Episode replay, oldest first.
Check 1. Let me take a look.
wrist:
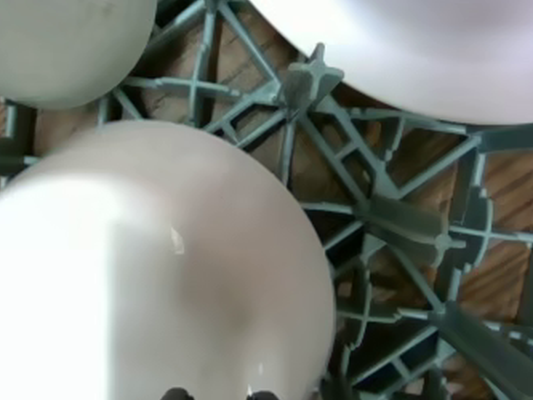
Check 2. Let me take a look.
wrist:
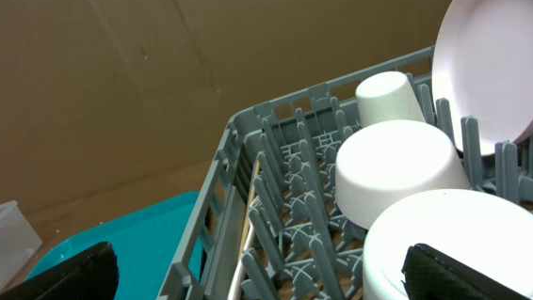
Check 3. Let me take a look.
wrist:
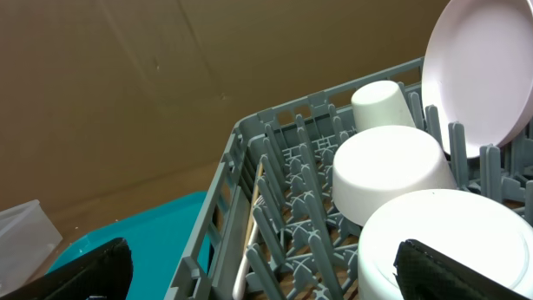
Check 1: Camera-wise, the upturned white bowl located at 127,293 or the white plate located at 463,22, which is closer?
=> the upturned white bowl
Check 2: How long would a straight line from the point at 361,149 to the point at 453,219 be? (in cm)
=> 12 centimeters
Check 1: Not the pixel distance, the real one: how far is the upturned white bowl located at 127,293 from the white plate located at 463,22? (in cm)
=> 16 centimeters
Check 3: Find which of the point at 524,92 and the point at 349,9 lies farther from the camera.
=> the point at 349,9
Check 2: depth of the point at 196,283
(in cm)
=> 25 centimeters
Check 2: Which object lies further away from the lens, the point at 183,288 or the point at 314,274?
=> the point at 314,274
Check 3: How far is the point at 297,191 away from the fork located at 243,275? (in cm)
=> 16 centimeters
